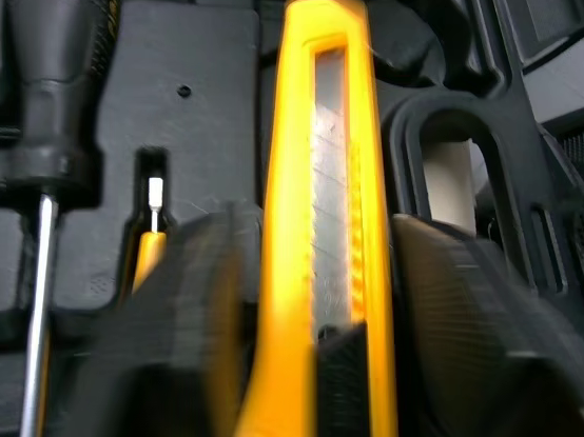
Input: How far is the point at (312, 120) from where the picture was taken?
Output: It's 0.100 m away.
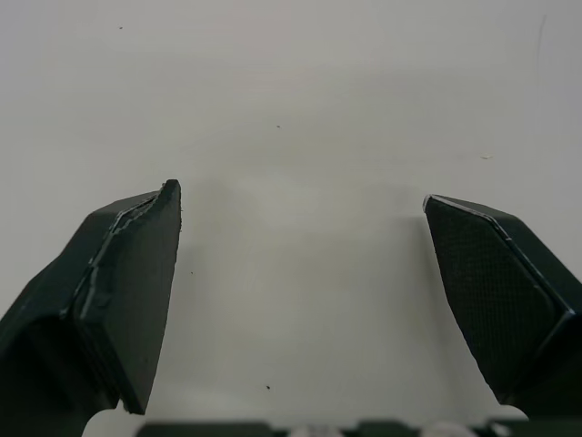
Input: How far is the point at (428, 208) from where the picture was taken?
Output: It's 0.098 m away.
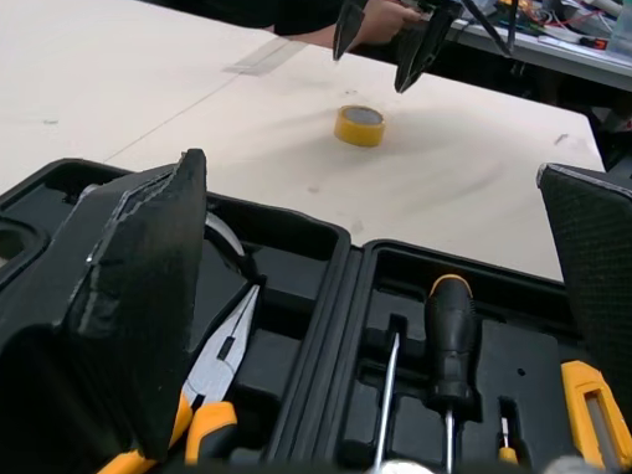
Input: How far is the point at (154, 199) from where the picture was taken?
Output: It's 0.072 m away.
